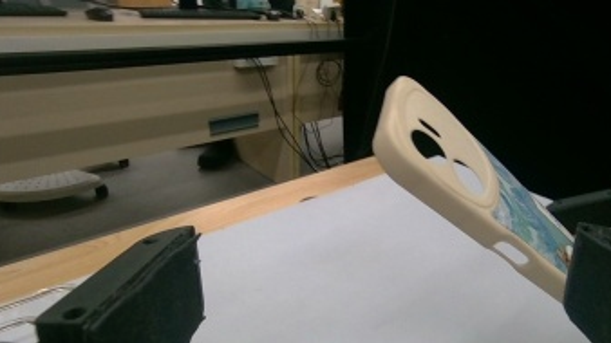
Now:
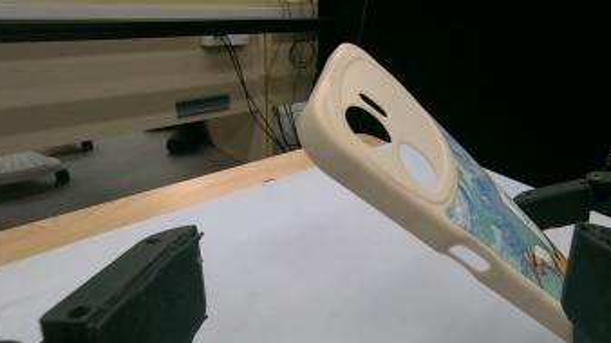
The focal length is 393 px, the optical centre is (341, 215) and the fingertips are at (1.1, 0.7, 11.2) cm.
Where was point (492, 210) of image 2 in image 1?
[529, 214]
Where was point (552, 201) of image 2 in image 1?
[582, 209]
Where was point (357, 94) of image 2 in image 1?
[417, 120]
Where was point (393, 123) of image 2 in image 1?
[446, 143]
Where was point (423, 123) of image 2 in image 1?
[469, 143]
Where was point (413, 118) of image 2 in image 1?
[460, 138]
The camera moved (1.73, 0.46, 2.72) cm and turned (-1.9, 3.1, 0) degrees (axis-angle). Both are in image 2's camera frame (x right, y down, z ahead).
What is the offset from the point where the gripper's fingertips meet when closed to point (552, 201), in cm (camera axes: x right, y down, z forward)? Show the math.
In image 1: (582, 209)
Lens distortion: small
With the camera's turn undone = (582, 209) rotated by (1.9, -3.1, 0) degrees = (554, 196)
Disparity in y = 196 − 201 = -5 px, too small to triangulate
Depth by eye ≈ 20.8 cm
Right of the camera = (x − centre x) × depth ÷ focal length = (552 − 341) × 20.8 ÷ 393 = 11.2 cm
Down from the camera = (y − centre y) × depth ÷ focal length = (201 − 215) × 20.8 ÷ 393 = -0.7 cm
From the fingertips = (right, down, depth) − fingertips = (11.2, -0.7, 20.8) − (1.1, 0.7, 11.2) = (10.1, -1.4, 9.6) cm
Between the fingers? no
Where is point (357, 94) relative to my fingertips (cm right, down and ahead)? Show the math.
In image 1: (417, 120)
Lens distortion: small
With the camera's turn undone = (417, 120) rotated by (1.9, -3.1, 0) degrees = (396, 107)
Disparity in x = 396 − 357 = 39 px
Pixels from centre = 396 − 341 = 55 px
Depth = (focal length × move right − pixels from centre × move ahead) ÷ disparity = (393 × 1.73 − 55 × 2.72) ÷ 39 = (679.89 − 149.6) ÷ 39 = 530.29 ÷ 39 = 13.6 cm
Right of the camera = (x − centre x) × depth ÷ focal length = (357 − 341) × 13.6 ÷ 393 = 0.6 cm
Down from the camera = (y − centre y) × depth ÷ focal length = (94 − 215) × 13.6 ÷ 393 = -4.2 cm
From the fingertips = (right, down, depth) − fingertips = (0.6, -4.2, 13.6) − (1.1, 0.7, 11.2) = (-0.5, -4.9, 2.4) cm
Between the fingers? no
